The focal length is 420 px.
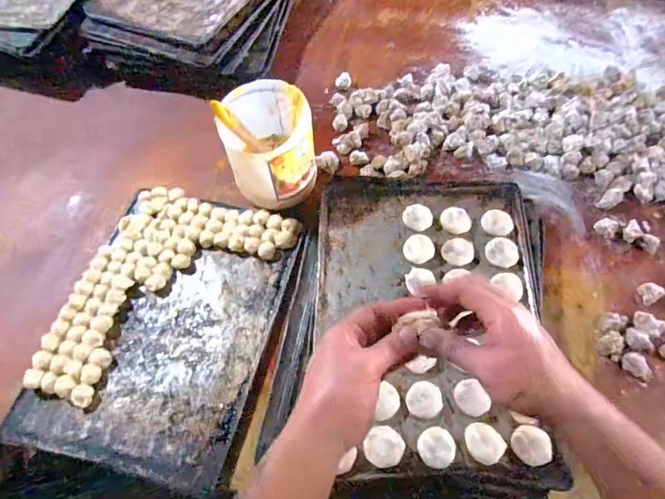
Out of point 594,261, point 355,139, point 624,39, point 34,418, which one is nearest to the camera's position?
point 34,418

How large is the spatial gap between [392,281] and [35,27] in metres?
0.86

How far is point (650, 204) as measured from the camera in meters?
0.73

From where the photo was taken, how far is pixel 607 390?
24.23 inches

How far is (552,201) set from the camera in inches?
29.74

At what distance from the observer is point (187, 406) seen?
613 mm

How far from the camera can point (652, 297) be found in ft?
2.14

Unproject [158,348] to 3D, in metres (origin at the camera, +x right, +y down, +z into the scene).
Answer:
(-0.268, 0.152, 0.656)

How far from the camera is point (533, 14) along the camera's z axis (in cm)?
101.3

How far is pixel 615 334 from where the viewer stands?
24.30 inches

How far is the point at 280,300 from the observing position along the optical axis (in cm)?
68.1

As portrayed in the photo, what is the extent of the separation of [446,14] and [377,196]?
1.895ft

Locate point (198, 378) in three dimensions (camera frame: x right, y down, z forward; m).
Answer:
(-0.200, 0.193, 0.634)

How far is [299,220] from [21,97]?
681 millimetres

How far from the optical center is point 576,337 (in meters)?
0.64

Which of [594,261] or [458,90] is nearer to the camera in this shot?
[594,261]

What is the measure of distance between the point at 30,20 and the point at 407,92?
772 mm

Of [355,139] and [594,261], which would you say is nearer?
[594,261]

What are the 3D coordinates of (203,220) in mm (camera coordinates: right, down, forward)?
(-225, -50, 745)

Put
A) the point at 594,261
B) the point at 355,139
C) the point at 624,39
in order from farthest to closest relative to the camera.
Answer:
the point at 624,39
the point at 355,139
the point at 594,261

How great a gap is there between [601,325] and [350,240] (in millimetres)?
404

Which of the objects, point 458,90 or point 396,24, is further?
point 396,24

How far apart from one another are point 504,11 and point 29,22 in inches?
40.69
